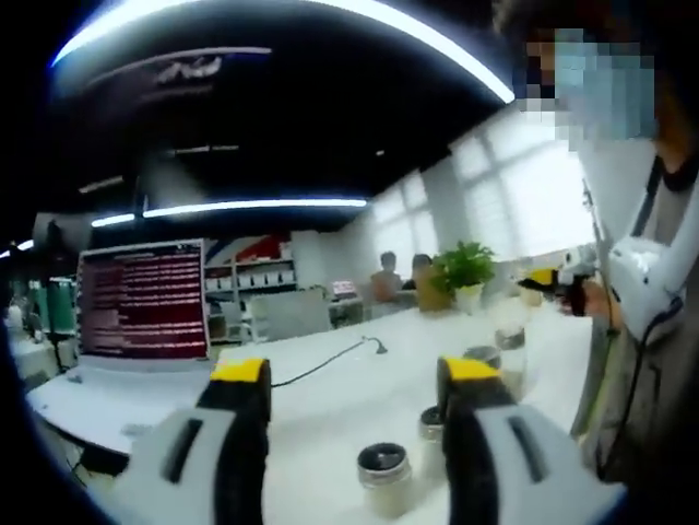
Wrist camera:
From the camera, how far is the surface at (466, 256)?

44.2 in

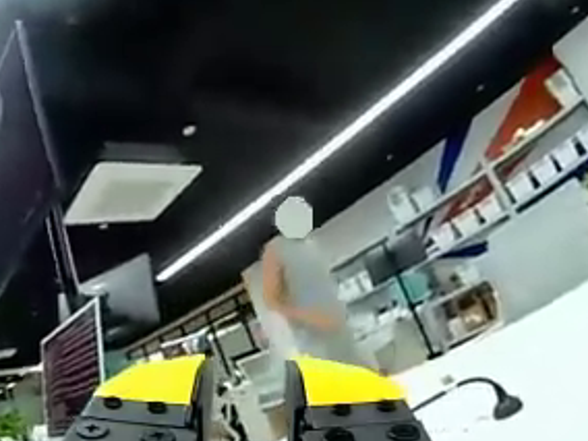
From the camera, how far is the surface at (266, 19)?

96.2 in

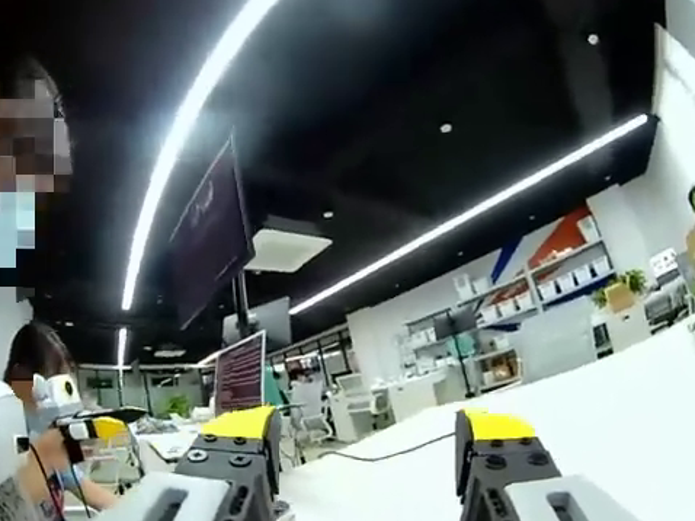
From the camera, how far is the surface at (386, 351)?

202.7 in

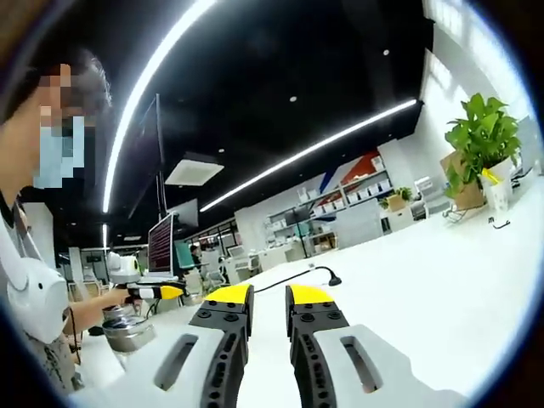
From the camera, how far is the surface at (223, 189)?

177.1 in

